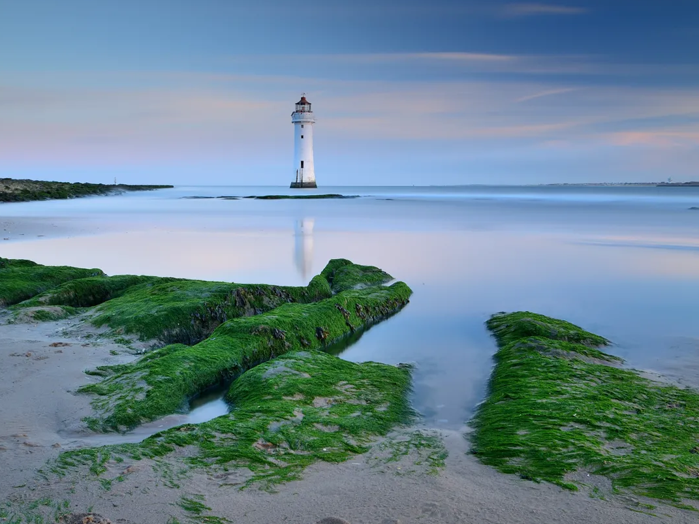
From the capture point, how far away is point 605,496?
166 inches

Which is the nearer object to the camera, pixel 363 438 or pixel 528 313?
pixel 363 438

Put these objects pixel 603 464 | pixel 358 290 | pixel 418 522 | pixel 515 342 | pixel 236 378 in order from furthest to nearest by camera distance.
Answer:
pixel 358 290
pixel 515 342
pixel 236 378
pixel 603 464
pixel 418 522

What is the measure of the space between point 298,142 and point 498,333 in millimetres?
57777

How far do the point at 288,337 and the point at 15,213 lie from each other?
33715mm

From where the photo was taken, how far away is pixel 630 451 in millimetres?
4953

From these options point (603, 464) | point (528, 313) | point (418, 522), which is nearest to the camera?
point (418, 522)

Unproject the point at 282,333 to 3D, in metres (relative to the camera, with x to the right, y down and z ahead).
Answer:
(-1.03, 1.09, 8.55)

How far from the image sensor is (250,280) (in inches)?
609

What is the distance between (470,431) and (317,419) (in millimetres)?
1606

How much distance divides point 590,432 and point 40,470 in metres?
4.81

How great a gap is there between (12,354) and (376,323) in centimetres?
615

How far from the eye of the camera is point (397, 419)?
237 inches

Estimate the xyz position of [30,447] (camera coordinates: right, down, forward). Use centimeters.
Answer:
(-266, 155, 466)

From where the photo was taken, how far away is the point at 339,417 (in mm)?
5730

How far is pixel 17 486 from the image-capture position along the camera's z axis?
401 centimetres

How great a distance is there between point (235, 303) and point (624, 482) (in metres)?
7.17

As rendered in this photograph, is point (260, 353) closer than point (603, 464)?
No

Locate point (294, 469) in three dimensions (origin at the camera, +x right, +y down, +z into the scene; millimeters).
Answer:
(-458, 1716, 4608)

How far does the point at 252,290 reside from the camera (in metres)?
10.6

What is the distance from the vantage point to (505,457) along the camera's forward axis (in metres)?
4.96

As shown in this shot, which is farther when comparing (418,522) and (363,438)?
(363,438)

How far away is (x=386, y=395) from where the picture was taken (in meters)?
6.66
